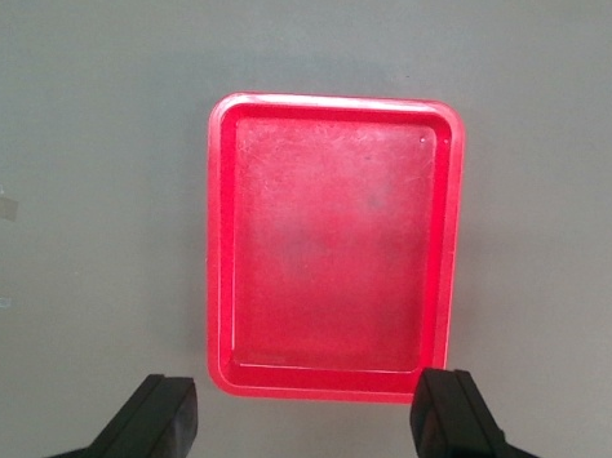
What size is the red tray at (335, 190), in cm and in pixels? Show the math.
Physical size ~ 32.8 cm
Edge pixels: (324, 398), (338, 99)
Apparent size = sqrt((338 - 324)**2 + (398 - 99)**2) = 299 px
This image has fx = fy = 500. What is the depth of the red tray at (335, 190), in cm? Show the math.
Distance = focal length * physical size / apparent size = 500 * 32.8 / 299 = 54.8 cm
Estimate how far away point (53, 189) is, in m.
0.555
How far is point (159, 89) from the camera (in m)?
0.538
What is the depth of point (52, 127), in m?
0.545
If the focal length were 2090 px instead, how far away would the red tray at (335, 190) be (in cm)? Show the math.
Distance = focal length * physical size / apparent size = 2090 * 32.8 / 299 = 229.3 cm
